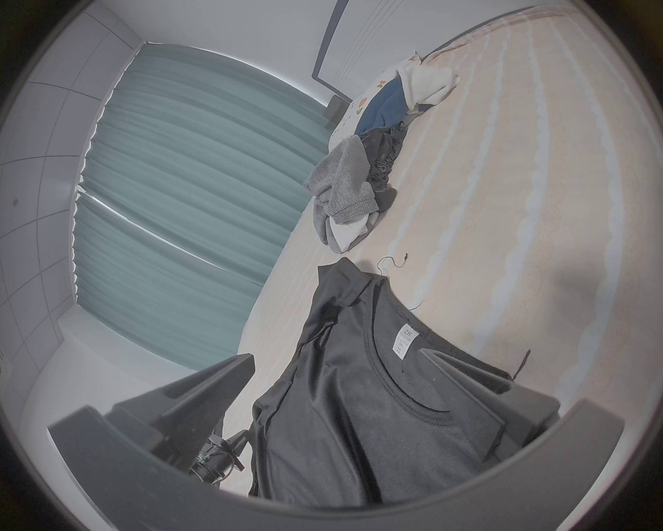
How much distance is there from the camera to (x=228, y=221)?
138.0cm

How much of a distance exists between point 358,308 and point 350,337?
0.134 ft

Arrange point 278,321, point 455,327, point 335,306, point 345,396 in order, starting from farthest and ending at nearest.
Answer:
point 278,321 > point 335,306 > point 345,396 > point 455,327

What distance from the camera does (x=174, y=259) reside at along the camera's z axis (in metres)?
1.340

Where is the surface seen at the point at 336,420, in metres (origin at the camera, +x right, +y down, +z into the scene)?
(0.006, 0.187, 0.174)

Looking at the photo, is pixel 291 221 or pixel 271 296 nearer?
pixel 271 296

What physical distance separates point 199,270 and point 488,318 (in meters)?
1.907

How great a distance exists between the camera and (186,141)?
1.029m

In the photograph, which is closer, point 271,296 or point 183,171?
point 271,296

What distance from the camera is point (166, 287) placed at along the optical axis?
1.397 m

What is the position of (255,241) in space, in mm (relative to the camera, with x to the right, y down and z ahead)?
(-671, -217, 1508)

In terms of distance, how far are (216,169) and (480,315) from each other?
172.1cm

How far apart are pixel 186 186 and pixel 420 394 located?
182.5 cm

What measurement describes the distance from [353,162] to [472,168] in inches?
8.00

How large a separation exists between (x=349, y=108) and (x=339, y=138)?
34.9 centimetres

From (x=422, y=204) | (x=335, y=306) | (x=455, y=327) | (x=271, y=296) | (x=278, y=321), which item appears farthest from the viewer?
(x=271, y=296)

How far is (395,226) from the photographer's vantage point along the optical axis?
0.846 feet

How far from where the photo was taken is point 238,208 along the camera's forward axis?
1367 millimetres

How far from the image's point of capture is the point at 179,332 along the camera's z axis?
5.209 feet

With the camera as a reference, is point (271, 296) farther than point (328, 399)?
Yes

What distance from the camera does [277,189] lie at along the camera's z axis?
4.591 ft

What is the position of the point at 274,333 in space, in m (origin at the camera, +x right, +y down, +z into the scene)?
(-0.182, 0.219, 0.542)

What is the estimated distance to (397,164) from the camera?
330mm
